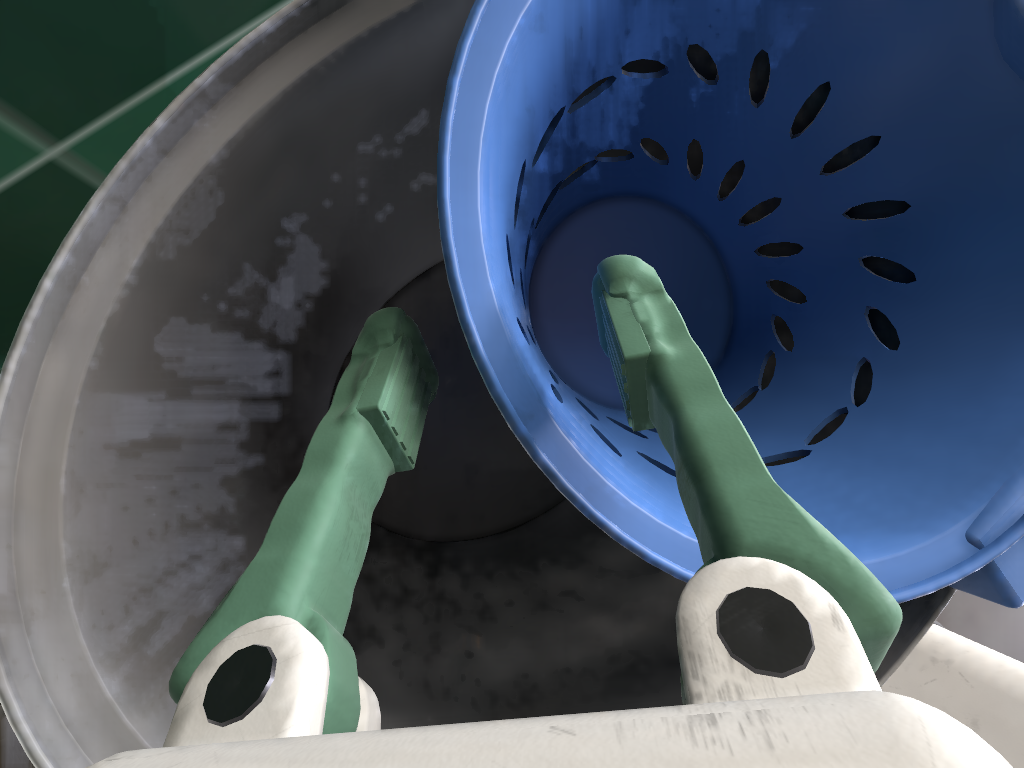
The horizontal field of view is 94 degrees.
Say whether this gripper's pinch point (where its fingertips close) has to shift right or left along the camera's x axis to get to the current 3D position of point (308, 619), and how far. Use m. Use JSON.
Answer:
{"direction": "left", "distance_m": 0.031}

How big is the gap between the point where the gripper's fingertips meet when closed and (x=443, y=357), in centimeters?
26.7

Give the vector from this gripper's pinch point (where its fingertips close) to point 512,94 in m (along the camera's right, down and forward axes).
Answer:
(0.001, -0.069, 0.002)

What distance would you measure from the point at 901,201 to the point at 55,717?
352 millimetres

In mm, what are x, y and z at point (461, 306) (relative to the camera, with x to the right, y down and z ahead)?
(-12, -18, 112)

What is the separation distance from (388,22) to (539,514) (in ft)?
1.135

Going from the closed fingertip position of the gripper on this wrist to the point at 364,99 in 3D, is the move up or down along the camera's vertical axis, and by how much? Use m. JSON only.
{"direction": "up", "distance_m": 0.088}

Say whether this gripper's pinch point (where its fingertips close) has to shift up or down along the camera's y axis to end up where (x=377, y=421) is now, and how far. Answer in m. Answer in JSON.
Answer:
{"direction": "down", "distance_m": 0.023}

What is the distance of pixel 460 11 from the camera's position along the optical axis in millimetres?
163

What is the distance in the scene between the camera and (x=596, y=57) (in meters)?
0.171

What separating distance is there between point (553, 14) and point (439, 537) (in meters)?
0.350

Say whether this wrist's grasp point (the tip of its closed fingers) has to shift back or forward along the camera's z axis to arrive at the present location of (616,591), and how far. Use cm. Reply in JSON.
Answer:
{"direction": "forward", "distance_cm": 12.6}

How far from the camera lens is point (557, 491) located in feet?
1.341

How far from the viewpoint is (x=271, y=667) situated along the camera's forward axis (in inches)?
2.42

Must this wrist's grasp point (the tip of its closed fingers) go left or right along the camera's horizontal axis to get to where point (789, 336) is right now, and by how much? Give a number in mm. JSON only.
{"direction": "right", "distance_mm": 165}

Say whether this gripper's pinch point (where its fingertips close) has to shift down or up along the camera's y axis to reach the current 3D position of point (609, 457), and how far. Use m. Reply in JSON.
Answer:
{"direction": "down", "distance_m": 0.039}

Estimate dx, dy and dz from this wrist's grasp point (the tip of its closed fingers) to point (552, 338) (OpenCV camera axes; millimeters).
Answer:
(22, -9, 119)

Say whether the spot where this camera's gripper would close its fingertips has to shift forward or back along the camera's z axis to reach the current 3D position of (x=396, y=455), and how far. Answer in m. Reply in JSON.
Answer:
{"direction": "back", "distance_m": 0.022}

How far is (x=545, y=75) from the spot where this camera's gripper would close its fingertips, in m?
0.087

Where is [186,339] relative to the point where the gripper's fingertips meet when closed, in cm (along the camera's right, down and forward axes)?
(-11.5, -0.1, 3.4)
